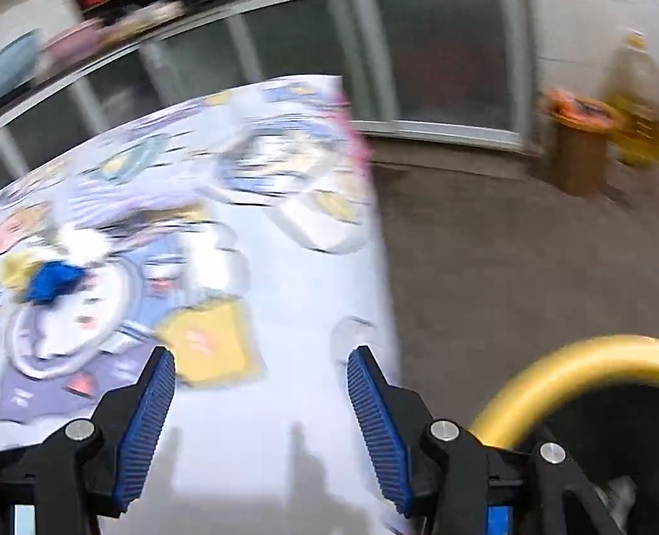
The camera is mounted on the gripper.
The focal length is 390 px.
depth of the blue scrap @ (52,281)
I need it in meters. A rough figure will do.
0.30 m, roughly.
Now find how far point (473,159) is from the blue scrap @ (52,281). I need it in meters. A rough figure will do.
Around 1.28 m, point to point.
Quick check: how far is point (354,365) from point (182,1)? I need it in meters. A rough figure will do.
It's about 2.11 m.
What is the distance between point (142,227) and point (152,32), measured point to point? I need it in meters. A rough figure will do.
Estimated: 1.71 m.
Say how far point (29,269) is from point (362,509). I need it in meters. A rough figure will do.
0.36 m or so.
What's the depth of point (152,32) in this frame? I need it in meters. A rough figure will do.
1.52 m, roughly.
